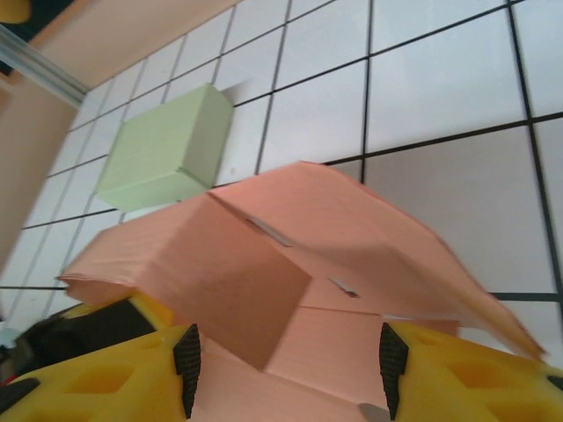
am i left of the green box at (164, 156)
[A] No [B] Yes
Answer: A
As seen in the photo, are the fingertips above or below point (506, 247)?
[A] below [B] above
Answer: A
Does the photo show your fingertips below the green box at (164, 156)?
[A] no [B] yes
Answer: B
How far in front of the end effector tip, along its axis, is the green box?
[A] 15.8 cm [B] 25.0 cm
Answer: B
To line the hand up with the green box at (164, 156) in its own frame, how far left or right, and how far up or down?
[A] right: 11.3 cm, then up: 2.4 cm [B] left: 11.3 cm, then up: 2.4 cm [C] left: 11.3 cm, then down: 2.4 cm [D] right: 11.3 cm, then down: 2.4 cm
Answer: C
